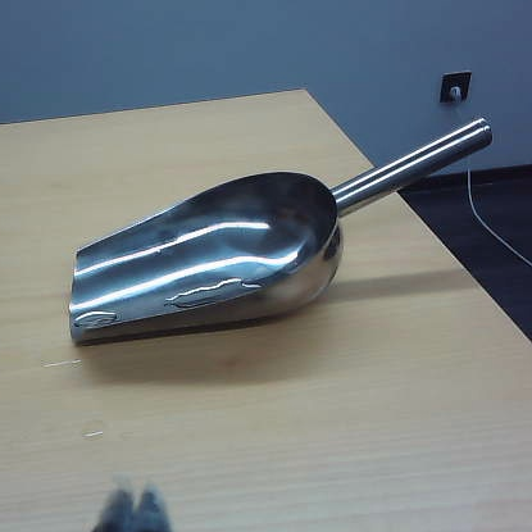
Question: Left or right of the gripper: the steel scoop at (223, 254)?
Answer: Right

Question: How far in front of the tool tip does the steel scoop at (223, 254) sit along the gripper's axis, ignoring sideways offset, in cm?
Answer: 25.0cm

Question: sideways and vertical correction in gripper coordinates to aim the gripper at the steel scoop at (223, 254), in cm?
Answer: Right by 2.3cm, down by 9.4cm

